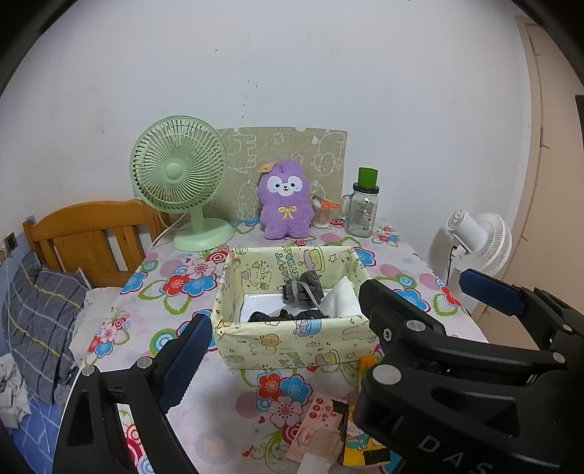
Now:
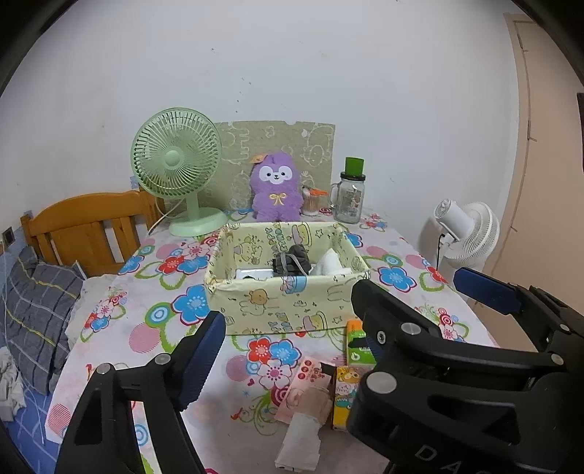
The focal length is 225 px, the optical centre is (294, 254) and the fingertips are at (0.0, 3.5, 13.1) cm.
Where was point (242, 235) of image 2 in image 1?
[250, 260]
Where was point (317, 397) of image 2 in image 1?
[328, 438]
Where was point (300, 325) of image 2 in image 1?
[312, 362]
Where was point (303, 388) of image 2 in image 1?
[314, 428]
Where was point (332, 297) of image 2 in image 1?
[347, 337]
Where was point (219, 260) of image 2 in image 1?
[226, 293]
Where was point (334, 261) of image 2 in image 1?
[349, 293]
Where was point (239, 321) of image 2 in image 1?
[248, 359]
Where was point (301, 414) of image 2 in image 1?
[312, 455]
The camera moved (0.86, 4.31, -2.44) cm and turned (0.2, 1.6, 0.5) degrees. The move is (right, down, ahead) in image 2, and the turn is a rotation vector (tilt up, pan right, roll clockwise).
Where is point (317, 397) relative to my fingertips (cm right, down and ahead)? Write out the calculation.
In image 1: (328, 438)
Lens distortion: too large to triangulate
Depth by eye ≈ 19.4 cm
Right of the camera ≈ 2.3 cm
Down from the camera ≈ 14.4 cm
From the fingertips = (right, down, depth) − fingertips = (2.3, 14.4, 19.4) − (0.0, 3.5, 13.1) = (2.3, 10.9, 6.3) cm
Between the fingers? no
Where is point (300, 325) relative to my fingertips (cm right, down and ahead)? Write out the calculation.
In image 1: (312, 362)
Lens distortion: too large to triangulate
Depth by eye ≈ 28.4 cm
Right of the camera ≈ 0.8 cm
Down from the camera ≈ 9.3 cm
From the fingertips = (right, down, depth) − fingertips = (0.8, 9.3, 28.4) − (0.0, 3.5, 13.1) = (0.8, 5.8, 15.3) cm
Between the fingers? no
